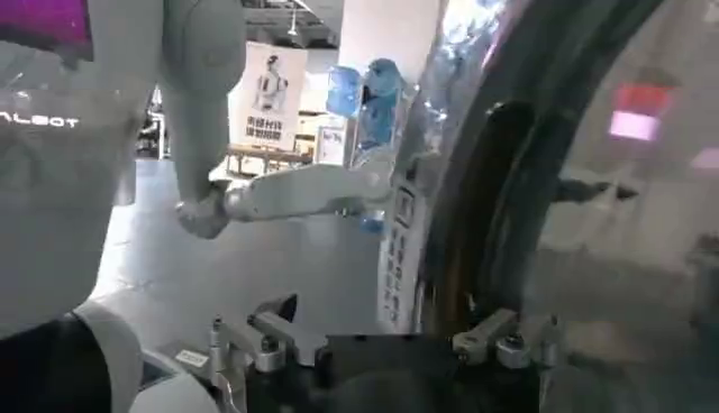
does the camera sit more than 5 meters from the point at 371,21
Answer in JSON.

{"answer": false}

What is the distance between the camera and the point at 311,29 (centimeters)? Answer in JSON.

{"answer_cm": 523.2}

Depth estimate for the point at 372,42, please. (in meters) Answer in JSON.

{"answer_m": 3.168}

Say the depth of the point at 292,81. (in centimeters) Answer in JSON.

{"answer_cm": 174.0}

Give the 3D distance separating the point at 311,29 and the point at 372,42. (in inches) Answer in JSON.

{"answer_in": 98.0}

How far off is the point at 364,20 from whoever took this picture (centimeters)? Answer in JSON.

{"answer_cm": 316.6}

